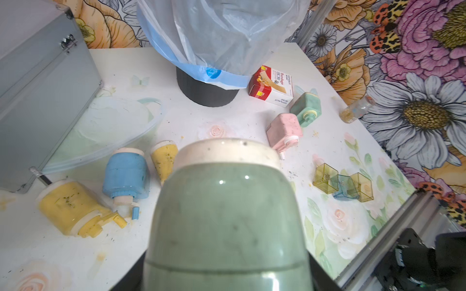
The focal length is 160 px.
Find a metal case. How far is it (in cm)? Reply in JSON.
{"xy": [51, 83], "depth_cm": 26.6}
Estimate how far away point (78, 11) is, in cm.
38.0
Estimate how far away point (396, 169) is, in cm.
56.1
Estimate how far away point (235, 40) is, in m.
0.277
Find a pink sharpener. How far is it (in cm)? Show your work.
Position in the image: (284, 130)
Edges: (271, 122), (296, 144)
Span in pixels = sqrt((296 - 271)**2 + (144 - 122)**2) = 33 px
True span ~ 8.4 cm
Distance from the camera = focal length * true span / span in pixels = 160 * 8.4 / 33 = 40.7 cm
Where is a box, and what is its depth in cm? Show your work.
Position in the image: (270, 84)
Edges: (267, 101), (277, 70)
Span in pixels = sqrt((277 - 267)**2 + (101 - 70)**2) = 33 px
True span ~ 11.2 cm
Distance from the camera = focal length * true span / span in pixels = 160 * 11.2 / 33 = 54.3 cm
